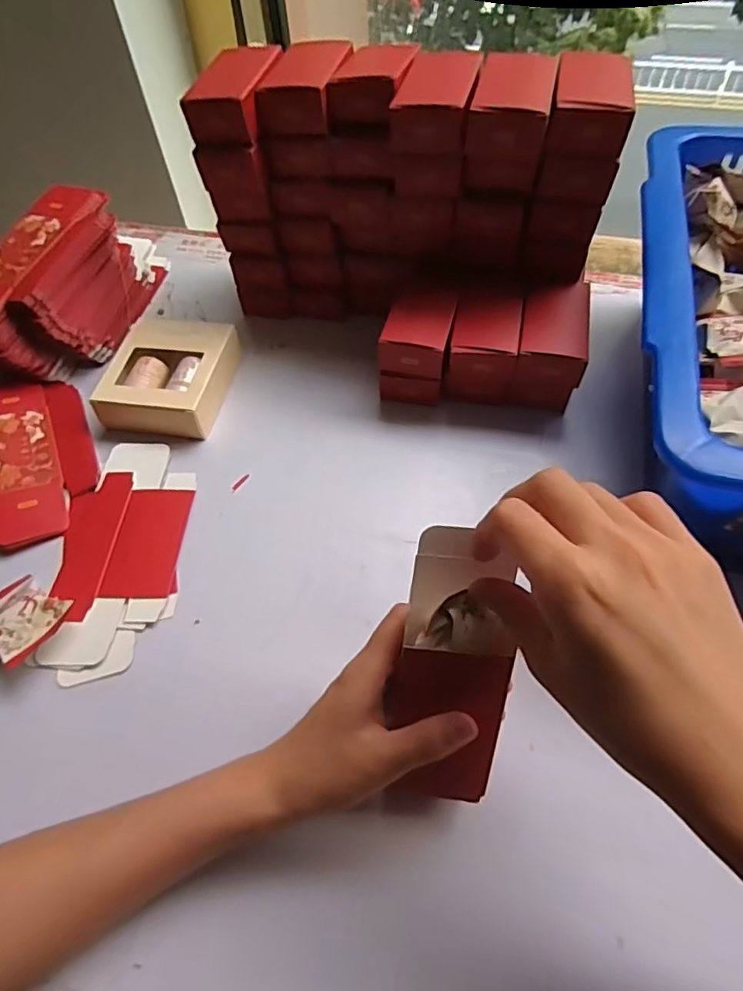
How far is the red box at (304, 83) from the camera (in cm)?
42.4
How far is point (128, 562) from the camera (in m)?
0.391
